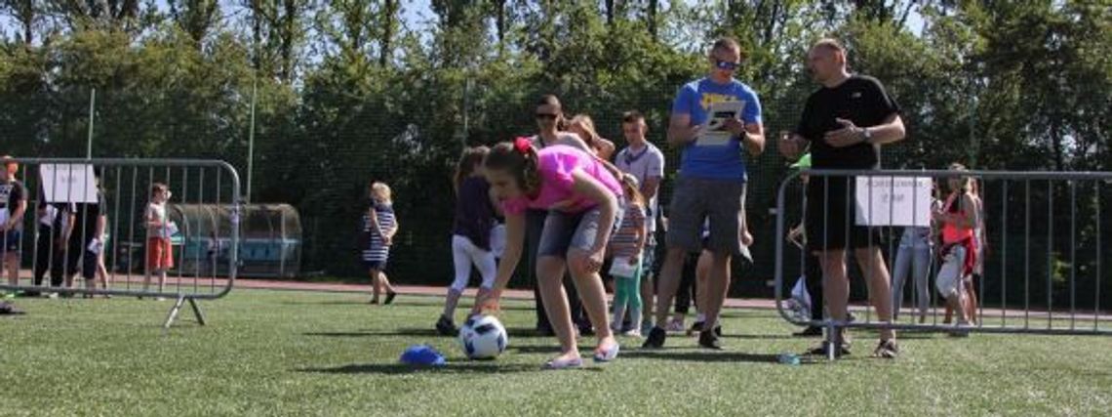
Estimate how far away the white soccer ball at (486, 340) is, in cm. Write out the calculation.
Edges: (458, 337), (508, 337)
True size ≈ 24.9 cm
Size in pixels = 508 - 458 = 50 px
Focal length ≈ 1220 px
Depth = focal length × true size / size in pixels = 1220 × 24.9 / 50 = 607.6 cm
